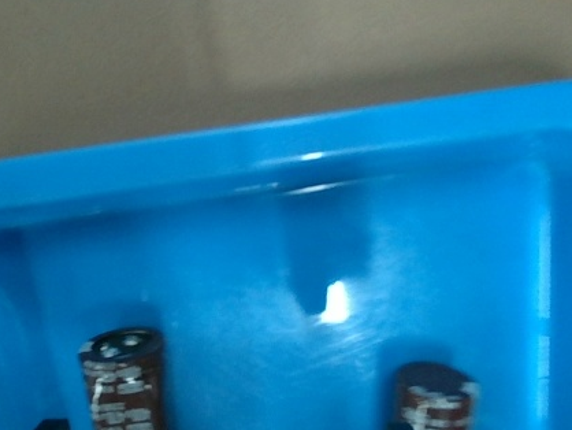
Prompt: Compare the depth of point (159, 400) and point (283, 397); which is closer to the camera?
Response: point (159, 400)

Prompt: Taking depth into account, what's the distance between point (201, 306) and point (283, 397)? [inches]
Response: about 2.0 inches

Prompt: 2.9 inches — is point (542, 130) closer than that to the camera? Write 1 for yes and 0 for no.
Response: 0

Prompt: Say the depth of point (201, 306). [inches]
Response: about 7.7 inches

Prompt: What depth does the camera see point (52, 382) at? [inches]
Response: about 7.7 inches

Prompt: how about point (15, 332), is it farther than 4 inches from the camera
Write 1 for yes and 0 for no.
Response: 1

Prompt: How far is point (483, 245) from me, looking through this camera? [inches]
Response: about 7.9 inches

